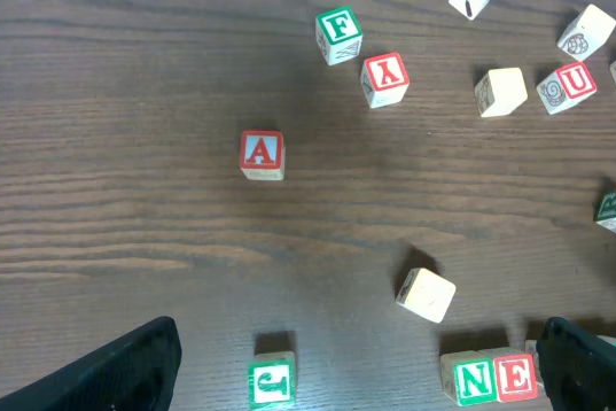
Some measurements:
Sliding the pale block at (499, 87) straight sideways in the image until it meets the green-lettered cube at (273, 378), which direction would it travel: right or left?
left
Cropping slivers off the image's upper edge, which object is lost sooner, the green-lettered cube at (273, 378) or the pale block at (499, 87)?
the pale block
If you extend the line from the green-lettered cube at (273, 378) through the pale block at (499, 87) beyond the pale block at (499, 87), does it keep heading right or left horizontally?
right
